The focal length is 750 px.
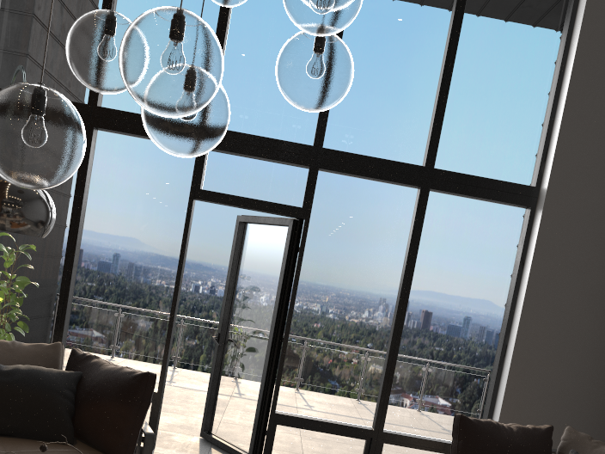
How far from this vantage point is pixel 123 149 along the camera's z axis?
5.90 metres

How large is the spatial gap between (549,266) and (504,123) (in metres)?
1.16

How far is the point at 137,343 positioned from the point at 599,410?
358 cm

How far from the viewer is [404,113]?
598cm

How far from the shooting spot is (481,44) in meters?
6.03

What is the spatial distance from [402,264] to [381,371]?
85 centimetres

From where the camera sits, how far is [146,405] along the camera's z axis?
12.7ft

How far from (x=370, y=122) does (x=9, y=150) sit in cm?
448

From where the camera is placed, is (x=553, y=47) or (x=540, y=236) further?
(x=553, y=47)

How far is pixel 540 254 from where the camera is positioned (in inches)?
223

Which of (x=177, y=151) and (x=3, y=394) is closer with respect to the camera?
(x=177, y=151)

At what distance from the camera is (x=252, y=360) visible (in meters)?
6.05

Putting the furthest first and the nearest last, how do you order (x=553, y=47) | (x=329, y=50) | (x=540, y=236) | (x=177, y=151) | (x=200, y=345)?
1. (x=200, y=345)
2. (x=553, y=47)
3. (x=540, y=236)
4. (x=329, y=50)
5. (x=177, y=151)

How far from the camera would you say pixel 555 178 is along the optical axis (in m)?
5.71

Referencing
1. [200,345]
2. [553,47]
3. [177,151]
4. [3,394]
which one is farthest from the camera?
[200,345]

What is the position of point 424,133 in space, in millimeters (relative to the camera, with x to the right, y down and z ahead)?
(934, -696, 5973)

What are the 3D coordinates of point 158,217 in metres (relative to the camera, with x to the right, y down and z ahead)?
(-1.11, -0.06, 5.87)

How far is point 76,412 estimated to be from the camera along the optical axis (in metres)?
4.02

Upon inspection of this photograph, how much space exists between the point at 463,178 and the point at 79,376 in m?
3.24

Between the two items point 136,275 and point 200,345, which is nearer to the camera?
point 136,275

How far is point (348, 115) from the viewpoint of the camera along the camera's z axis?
5967 mm

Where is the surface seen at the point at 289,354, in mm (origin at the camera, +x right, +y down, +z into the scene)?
(-104, 995, 5829)

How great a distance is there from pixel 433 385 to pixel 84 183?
3.10m
